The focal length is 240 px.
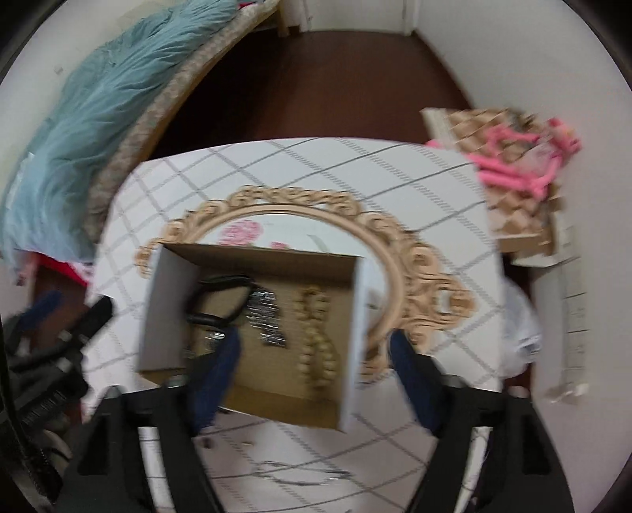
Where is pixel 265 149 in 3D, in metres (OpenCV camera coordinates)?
(-0.065, -0.158, 0.294)

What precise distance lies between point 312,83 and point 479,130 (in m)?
0.896

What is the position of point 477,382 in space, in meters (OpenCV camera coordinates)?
(0.164, 0.114, 0.184)

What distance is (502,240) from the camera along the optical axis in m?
0.445

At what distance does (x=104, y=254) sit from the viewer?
11.16 inches

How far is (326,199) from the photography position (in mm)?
260

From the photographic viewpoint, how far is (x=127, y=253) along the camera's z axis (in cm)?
27.6

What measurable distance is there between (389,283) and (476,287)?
98 mm

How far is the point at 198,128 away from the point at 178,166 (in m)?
0.947

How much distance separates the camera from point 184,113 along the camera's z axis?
3.457ft

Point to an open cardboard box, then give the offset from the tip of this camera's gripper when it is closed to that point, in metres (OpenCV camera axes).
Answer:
(156, 312), offset (-0.143, 0.003, 0.056)

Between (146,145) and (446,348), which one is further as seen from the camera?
(146,145)

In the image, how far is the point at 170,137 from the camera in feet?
3.260

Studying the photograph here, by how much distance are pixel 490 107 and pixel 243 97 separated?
1.191 meters

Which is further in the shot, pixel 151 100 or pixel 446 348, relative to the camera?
pixel 151 100

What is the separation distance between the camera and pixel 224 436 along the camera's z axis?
196mm

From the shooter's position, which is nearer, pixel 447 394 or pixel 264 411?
pixel 447 394

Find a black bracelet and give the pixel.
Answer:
[215, 292]

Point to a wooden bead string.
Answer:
[316,339]

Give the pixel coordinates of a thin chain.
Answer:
[300,472]

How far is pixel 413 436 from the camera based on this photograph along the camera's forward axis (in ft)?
0.584
